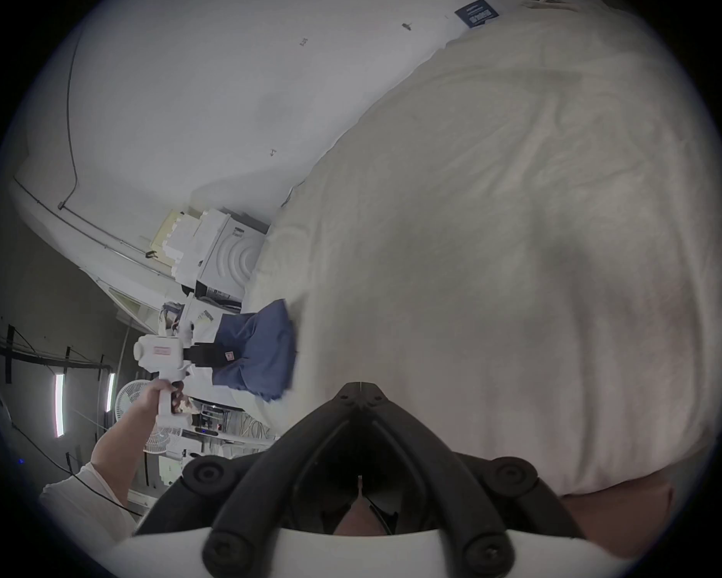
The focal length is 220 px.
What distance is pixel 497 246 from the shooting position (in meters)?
0.162

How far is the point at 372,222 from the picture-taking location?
32.9 centimetres

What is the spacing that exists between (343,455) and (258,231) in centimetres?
182.7

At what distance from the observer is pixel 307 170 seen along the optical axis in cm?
116.0

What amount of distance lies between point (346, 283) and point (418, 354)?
0.171 m

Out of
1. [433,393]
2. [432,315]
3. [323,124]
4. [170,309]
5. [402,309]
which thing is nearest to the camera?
[433,393]

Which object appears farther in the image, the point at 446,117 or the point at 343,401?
the point at 446,117

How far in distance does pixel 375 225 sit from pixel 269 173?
1225 mm

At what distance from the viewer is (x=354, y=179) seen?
45.7 cm

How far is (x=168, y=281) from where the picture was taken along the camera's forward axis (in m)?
1.359

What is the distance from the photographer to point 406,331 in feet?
0.682

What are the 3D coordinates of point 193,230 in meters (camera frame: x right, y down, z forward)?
(-1.149, -0.399, 1.184)

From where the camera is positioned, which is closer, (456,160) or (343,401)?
(343,401)

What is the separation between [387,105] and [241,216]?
142.6 centimetres

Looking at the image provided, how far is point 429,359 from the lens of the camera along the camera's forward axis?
17.7 centimetres

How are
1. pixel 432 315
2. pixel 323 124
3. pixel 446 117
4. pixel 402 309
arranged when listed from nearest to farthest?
1. pixel 432 315
2. pixel 402 309
3. pixel 446 117
4. pixel 323 124

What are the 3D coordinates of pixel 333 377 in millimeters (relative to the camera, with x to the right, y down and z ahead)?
(-37, 116, 269)

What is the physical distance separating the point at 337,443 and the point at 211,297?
4.860 feet

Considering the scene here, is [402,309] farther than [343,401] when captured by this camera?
Yes

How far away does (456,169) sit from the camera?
0.740ft

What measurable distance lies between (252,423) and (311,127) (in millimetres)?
2469

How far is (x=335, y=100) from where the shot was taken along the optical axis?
78.7 centimetres

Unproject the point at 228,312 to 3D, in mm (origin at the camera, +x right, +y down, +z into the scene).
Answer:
(-802, 142, 1168)
